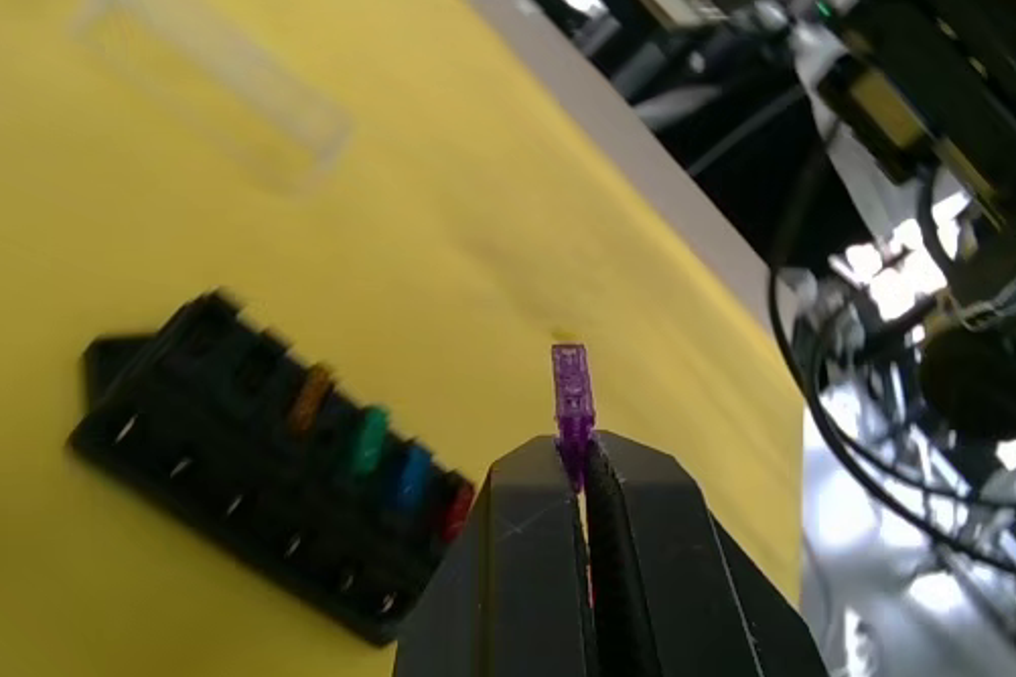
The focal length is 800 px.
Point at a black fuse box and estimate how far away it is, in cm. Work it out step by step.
Position in the image: (191, 422)
Endpoints: (209, 538), (322, 372)
Size in the image = √((322 − 209)² + (538 − 372)²) = 201 px
Actual size ≈ 4.9 cm
Depth = focal length × actual size / size in the image = 800 × 4.9 / 201 = 19.5 cm
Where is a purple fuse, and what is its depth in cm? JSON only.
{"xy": [572, 392], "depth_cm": 10.1}
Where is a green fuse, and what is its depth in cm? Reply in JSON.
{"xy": [366, 457], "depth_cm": 20.5}
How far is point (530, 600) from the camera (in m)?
0.063
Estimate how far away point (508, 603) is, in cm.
6.3
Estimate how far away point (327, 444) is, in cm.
20.2
